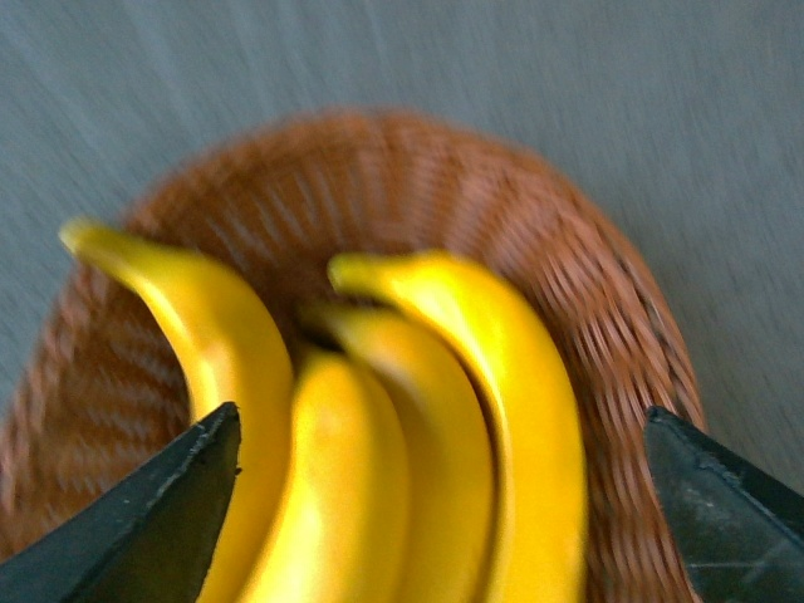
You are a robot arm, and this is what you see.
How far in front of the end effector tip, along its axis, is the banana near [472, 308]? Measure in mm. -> I'd say 97 mm.
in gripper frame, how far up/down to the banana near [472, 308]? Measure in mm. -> Shift 31 mm down.
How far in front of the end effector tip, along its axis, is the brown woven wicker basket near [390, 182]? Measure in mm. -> I'd say 152 mm.
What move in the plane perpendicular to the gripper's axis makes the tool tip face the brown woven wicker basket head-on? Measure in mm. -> Just 14 mm left and 4 mm up.
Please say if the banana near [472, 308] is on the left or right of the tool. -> The answer is right.
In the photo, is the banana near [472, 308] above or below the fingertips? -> The banana near [472, 308] appears above the fingertips in the photo.
